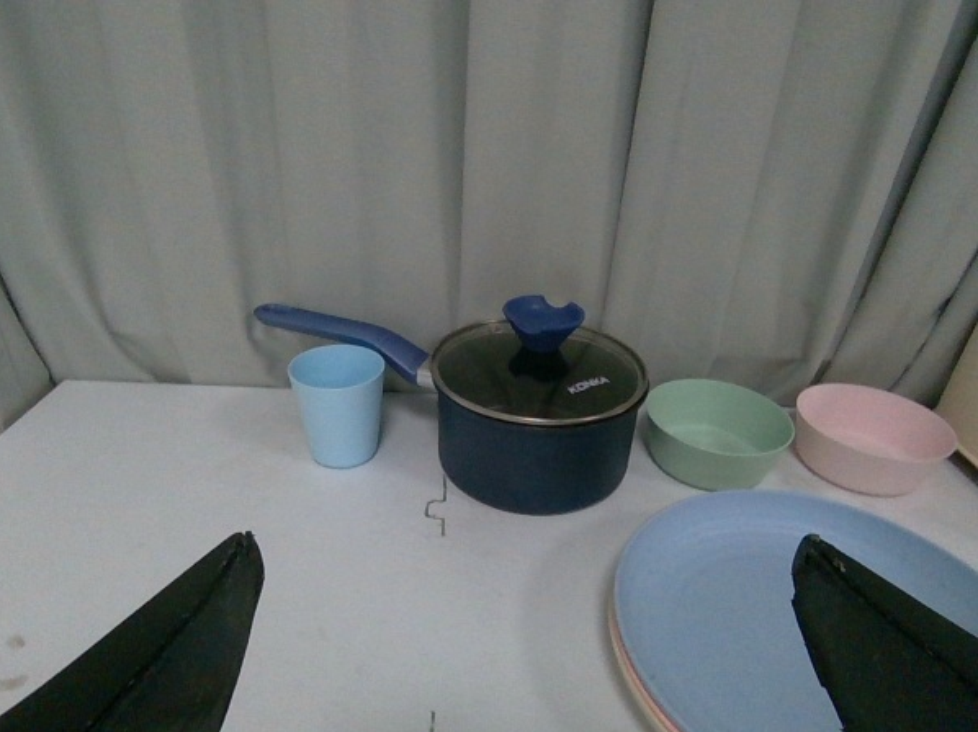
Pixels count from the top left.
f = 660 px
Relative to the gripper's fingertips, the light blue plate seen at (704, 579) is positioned 157 mm to the right, 247 mm down and 236 mm forward.
